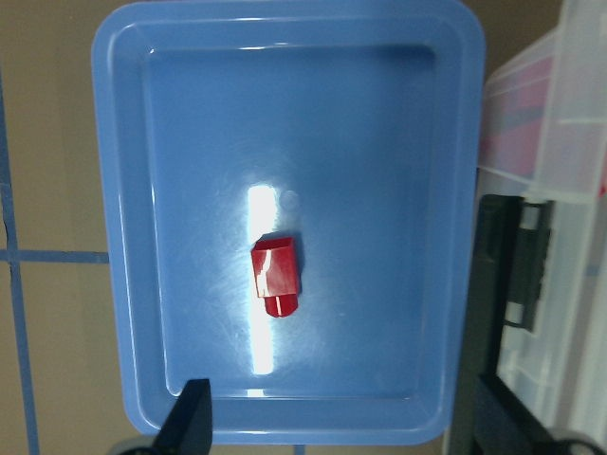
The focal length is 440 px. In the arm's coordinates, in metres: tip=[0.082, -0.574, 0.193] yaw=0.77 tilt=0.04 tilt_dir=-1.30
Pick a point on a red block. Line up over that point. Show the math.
Red block: at (276, 275)
Where the gripper would land: (328, 266)
Error right in the picture ~ -0.038 m
Error up in the picture ~ 0.001 m
Picture right, in the arm's axes = (cos(yaw), sin(yaw)) = (cos(0.77), sin(0.77)) = (0.718, 0.696)
Picture up, in the arm's axes = (-sin(yaw), cos(yaw)) = (-0.696, 0.718)
Move = error right * picture right + error up * picture up = -0.038 * (0.718, 0.696) + 0.001 * (-0.696, 0.718) = (-0.028, -0.026) m
Target = tip + move = (0.082, -0.574) + (-0.028, -0.026) = (0.054, -0.600) m
Length of the move = sqrt((-0.028)**2 + (-0.026)**2) = 0.038 m
Lined up already (within 0.02 m)? 0.038 >= 0.02, so no
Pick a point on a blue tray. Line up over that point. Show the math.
Blue tray: at (172, 142)
Where the gripper would land: (328, 266)
Error right in the picture ~ -0.115 m
Error up in the picture ~ 0.099 m
Picture right, in the arm's axes = (cos(yaw), sin(yaw)) = (cos(0.77), sin(0.77)) = (0.718, 0.696)
Picture up, in the arm's axes = (-sin(yaw), cos(yaw)) = (-0.696, 0.718)
Move = error right * picture right + error up * picture up = -0.115 * (0.718, 0.696) + 0.099 * (-0.696, 0.718) = (-0.151, -0.009) m
Target = tip + move = (0.082, -0.574) + (-0.151, -0.009) = (-0.069, -0.583) m
Length of the move = sqrt((-0.151)**2 + (-0.009)**2) = 0.151 m
Lined up already (within 0.02 m)? 0.151 >= 0.02, so no
